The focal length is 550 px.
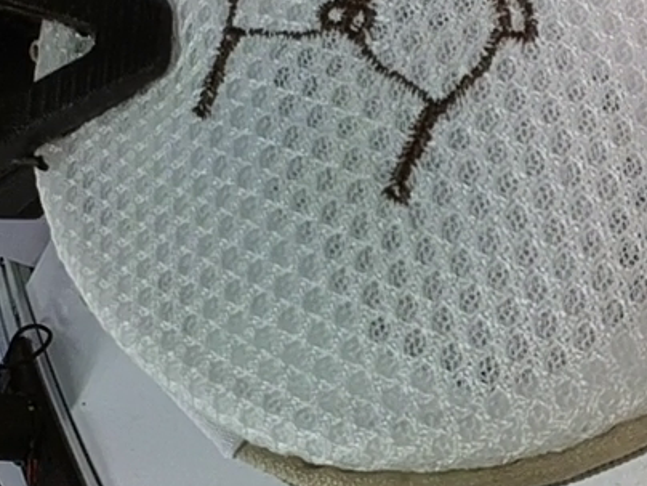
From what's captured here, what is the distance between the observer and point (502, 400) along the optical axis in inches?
2.67

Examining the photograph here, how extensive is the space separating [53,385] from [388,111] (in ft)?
1.586

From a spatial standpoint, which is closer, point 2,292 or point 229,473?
point 229,473

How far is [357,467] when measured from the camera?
7.5 centimetres

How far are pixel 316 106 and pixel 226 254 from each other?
0.027m

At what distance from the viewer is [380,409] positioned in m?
0.073

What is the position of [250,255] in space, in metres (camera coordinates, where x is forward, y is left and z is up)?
(0.084, 0.011, -0.002)

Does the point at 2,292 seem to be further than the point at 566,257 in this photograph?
Yes

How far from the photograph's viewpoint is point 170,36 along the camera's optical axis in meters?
0.095

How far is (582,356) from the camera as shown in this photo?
6.5 cm

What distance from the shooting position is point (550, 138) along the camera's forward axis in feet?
0.227

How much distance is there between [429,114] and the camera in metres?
0.076

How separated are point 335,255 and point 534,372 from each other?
0.032m

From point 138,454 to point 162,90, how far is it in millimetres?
353

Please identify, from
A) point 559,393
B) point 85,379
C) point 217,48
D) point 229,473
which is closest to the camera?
point 559,393

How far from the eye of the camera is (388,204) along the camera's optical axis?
77mm

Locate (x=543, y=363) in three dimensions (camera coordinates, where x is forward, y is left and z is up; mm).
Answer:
(67, -29, -16)

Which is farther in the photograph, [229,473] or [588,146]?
[229,473]

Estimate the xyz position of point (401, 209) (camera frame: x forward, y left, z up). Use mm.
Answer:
(76, -11, 5)

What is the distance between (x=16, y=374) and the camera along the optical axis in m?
0.477

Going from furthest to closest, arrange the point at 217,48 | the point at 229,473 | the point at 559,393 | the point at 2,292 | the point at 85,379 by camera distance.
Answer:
the point at 2,292 > the point at 85,379 > the point at 229,473 > the point at 217,48 > the point at 559,393

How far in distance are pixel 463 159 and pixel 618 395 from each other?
0.126 feet

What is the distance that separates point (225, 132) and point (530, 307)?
2.15 inches
